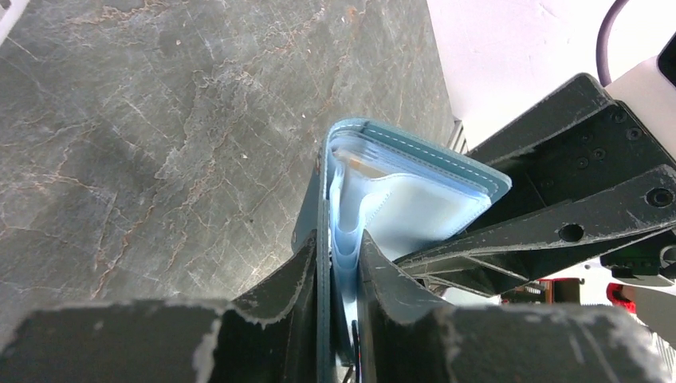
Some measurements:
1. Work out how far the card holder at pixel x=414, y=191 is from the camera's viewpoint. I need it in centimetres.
about 12.9cm
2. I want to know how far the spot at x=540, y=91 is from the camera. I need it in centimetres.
about 58.3cm
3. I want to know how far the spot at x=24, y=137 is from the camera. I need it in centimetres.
about 13.6cm
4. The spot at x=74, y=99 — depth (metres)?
about 0.150m
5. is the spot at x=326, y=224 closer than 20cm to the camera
yes
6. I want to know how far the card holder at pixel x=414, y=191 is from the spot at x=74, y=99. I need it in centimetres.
about 15.2cm
